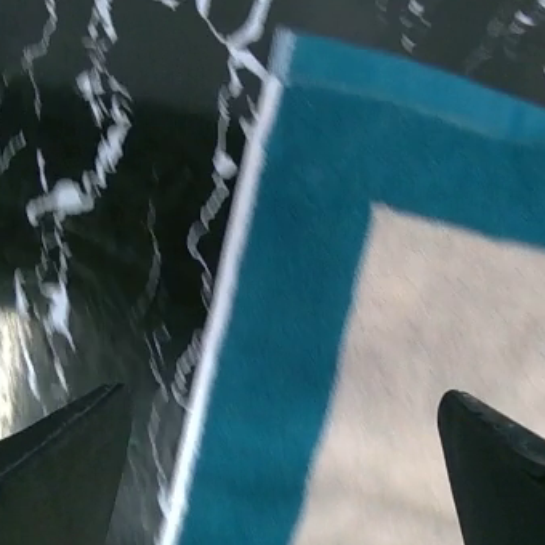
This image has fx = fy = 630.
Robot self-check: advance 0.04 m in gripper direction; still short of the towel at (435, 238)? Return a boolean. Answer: True
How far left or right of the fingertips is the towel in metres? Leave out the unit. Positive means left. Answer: -0.057
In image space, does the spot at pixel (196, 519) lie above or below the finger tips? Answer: Below
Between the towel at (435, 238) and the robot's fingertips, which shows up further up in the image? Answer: The towel at (435, 238)
